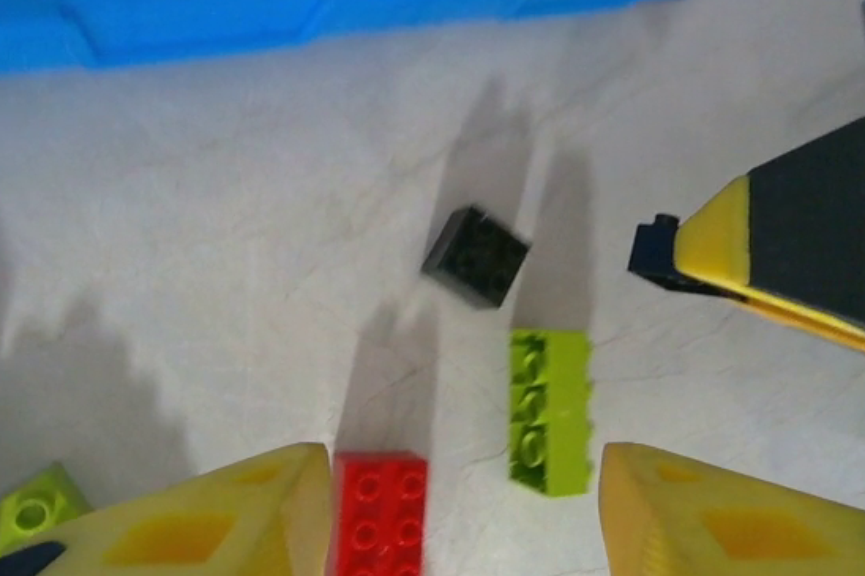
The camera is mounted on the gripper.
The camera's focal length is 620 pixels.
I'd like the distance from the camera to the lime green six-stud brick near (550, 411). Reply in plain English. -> Approximately 23.8 cm.
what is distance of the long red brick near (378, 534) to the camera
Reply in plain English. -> Approximately 21.4 cm.
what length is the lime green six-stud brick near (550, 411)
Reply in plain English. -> Roughly 6.2 cm.
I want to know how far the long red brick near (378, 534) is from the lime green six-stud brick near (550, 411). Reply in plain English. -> Just about 7.7 cm.
